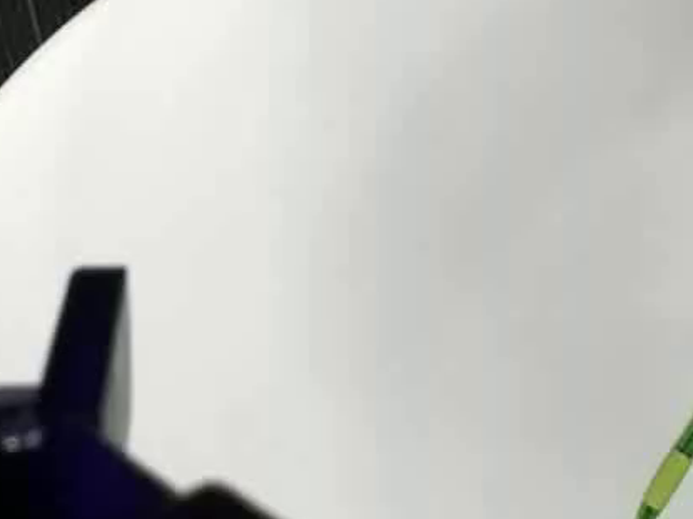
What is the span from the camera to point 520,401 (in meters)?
0.617

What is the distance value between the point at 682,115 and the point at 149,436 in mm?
297

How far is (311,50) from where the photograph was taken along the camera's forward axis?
21.89 inches

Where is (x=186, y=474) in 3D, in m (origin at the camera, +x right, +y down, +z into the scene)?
(-0.081, 0.108, 0.620)

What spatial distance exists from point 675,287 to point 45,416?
0.518 meters

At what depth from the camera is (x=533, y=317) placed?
0.604 m

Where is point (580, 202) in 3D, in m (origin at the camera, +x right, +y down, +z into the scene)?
(0.108, -0.027, 0.587)

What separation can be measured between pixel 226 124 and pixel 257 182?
3.2 centimetres

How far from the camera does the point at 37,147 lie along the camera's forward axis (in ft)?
1.834

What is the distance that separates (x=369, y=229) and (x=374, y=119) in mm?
53

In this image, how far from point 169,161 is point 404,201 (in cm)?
11.2

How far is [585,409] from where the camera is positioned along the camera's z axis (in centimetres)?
62.1

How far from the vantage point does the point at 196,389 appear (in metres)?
0.605

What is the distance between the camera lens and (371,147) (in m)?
0.572

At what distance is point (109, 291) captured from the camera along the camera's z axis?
0.148 m

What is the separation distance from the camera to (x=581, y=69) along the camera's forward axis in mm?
568

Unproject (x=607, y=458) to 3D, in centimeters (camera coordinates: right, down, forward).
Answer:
(12.7, 9.8, 63.1)
